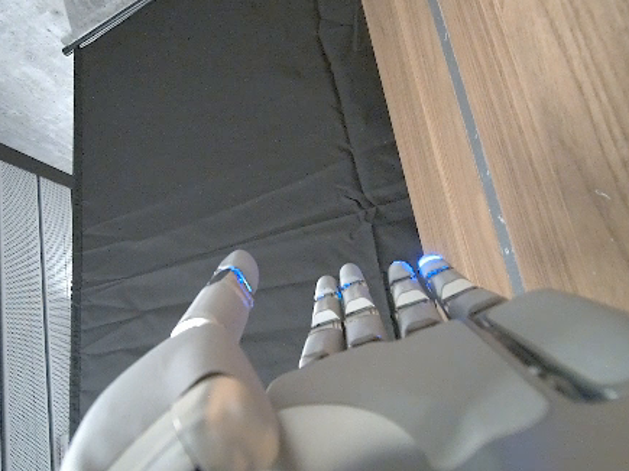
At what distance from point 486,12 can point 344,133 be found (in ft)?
1.495

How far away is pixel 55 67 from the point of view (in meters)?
1.078

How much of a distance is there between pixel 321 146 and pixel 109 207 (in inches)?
23.04

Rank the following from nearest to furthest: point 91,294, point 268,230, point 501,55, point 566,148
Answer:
point 566,148 → point 501,55 → point 268,230 → point 91,294

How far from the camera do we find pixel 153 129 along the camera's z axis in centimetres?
83.3

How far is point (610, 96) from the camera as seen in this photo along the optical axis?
15.2 cm

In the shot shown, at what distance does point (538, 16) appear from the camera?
7.29 inches

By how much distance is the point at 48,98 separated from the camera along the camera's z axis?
3.905ft

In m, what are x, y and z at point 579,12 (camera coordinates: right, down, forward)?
(0.114, -0.089, 0.161)

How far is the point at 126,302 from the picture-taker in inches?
29.02

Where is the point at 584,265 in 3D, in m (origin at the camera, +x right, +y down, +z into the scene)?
(0.140, 0.015, 0.183)

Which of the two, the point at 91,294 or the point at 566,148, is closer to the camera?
the point at 566,148

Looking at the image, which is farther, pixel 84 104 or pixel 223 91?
pixel 84 104

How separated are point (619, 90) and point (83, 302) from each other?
969mm

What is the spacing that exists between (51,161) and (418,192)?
6.026ft

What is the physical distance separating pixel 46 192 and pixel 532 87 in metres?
1.962

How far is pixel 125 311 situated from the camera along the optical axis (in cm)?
73.2

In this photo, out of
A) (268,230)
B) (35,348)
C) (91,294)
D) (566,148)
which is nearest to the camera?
(566,148)

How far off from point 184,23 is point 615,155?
1007mm

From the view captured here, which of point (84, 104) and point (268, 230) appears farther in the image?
point (84, 104)

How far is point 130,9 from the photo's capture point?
3.134ft

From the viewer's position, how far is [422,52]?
362 mm

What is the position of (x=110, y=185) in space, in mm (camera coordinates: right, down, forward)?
(-557, -124, 829)
